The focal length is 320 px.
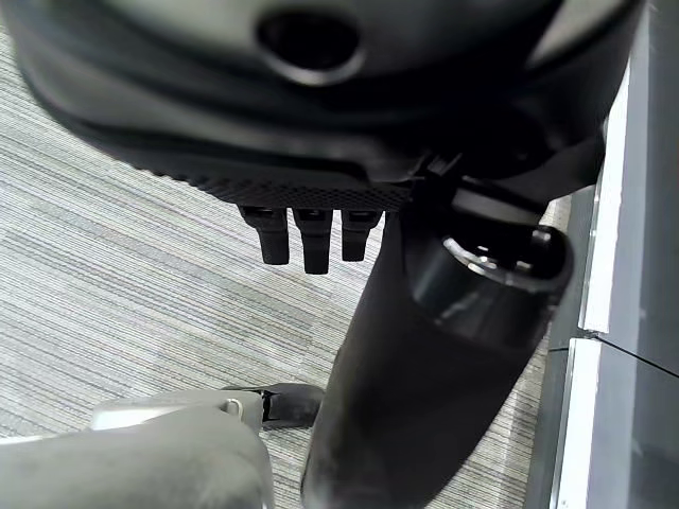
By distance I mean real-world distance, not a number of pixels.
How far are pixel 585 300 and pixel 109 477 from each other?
72.0cm

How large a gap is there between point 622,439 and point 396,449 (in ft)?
1.952

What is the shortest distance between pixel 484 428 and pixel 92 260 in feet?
2.185

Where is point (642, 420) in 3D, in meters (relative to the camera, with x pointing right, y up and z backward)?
(0.457, -0.244, -0.506)

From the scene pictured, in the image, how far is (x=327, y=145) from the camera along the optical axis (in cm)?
6.0

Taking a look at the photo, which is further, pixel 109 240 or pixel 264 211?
pixel 109 240

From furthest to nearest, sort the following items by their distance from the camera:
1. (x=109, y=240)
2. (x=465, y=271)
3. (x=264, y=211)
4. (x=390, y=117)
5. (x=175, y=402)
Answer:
(x=109, y=240) > (x=175, y=402) > (x=264, y=211) > (x=465, y=271) > (x=390, y=117)

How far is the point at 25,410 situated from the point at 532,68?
72.1 cm

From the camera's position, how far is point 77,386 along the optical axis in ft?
1.640

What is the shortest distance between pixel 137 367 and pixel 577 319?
789 mm

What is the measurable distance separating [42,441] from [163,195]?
23.56 inches

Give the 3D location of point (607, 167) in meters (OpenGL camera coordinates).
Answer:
(0.552, 0.219, -0.702)

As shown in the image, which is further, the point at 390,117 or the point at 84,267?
the point at 84,267

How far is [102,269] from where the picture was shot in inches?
21.50

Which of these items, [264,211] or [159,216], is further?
[159,216]

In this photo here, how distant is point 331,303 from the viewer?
2.016ft

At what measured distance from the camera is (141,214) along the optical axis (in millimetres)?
582

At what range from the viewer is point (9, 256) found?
52.1cm

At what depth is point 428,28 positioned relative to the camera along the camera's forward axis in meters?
0.043

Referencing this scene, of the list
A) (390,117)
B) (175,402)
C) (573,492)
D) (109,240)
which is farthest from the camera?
(109,240)

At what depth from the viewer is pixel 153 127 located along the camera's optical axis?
5.5 centimetres

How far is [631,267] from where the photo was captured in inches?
22.92

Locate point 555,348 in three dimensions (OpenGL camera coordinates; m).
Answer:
(0.412, -0.167, -0.661)
